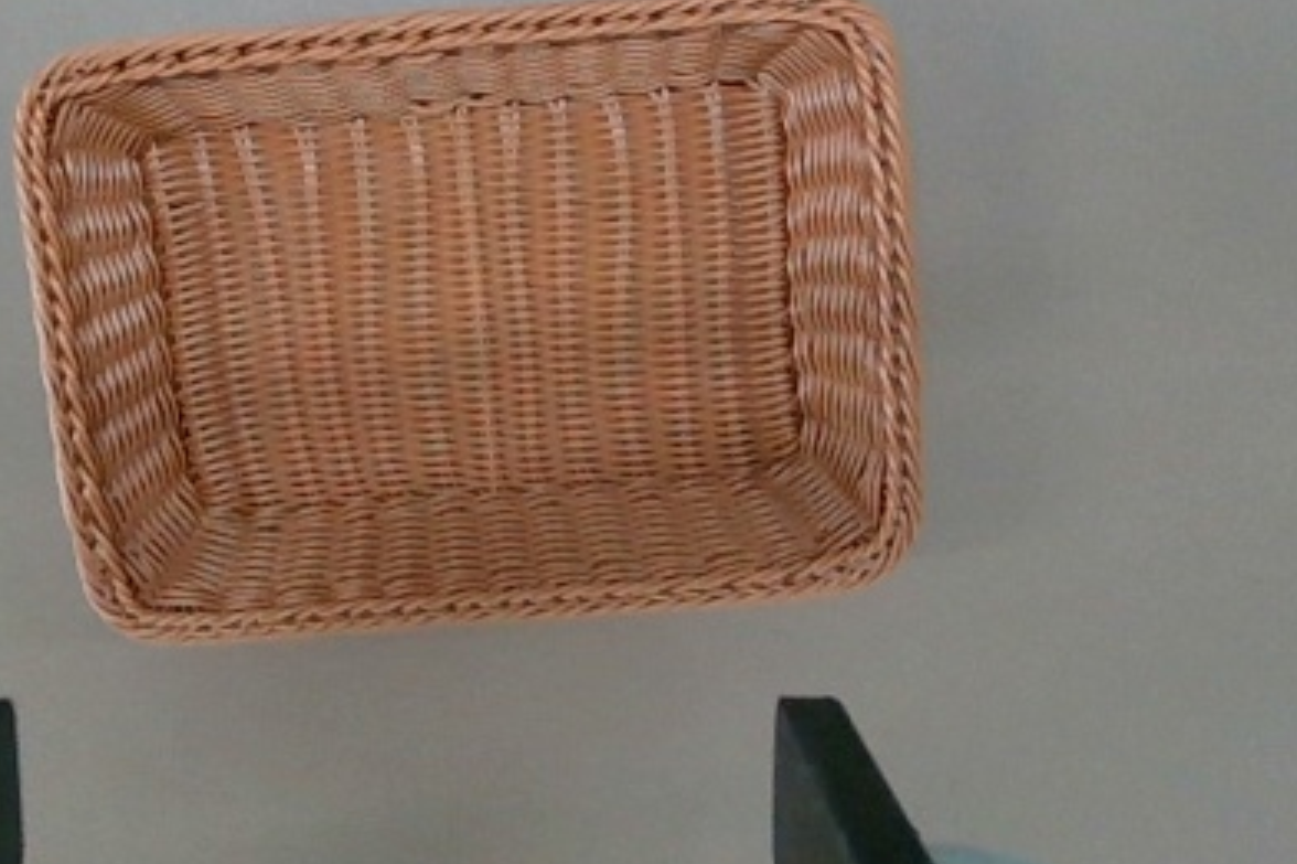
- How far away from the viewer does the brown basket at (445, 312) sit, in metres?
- 0.556 metres
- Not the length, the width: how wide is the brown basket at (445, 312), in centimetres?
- 23.6 centimetres
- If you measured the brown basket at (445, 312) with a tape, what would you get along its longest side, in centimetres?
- 33.7 centimetres
